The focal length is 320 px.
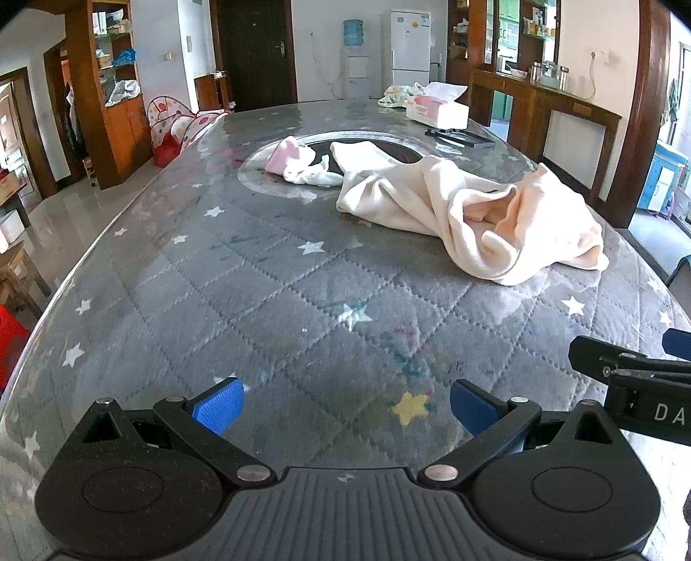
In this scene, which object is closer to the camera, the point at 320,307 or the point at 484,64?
the point at 320,307

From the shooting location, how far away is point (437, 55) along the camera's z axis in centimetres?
309.7

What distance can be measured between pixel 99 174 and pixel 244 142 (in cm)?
303.4

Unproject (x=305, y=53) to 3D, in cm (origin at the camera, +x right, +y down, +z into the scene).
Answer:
(-54.3, -321.4, 319.2)

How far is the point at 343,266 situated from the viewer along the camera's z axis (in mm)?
254

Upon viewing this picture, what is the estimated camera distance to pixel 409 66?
301.1 cm

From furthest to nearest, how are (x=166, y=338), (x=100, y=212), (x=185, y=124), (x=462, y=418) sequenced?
(x=185, y=124) > (x=100, y=212) > (x=166, y=338) > (x=462, y=418)

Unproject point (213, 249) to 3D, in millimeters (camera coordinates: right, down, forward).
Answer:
(-125, -50, 281)

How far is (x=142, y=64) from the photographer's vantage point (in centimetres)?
218.7

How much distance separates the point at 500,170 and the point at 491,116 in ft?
12.698

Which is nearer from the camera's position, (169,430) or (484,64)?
(169,430)

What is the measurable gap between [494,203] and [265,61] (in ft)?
14.663

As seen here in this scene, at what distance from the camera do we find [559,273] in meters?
0.244

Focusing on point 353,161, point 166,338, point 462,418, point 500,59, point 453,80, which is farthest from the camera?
point 453,80

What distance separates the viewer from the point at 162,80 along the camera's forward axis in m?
2.395

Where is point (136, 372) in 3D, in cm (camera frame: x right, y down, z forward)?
(-14.5, 4.8, 18.3)

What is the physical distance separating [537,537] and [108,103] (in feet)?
11.949

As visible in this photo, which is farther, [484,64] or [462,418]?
[484,64]

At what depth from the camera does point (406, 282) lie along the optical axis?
23.9 cm

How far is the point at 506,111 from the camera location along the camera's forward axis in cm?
330.9

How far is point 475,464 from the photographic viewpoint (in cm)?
6.2

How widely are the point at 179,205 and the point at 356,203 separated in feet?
0.805

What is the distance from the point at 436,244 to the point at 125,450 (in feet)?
0.881
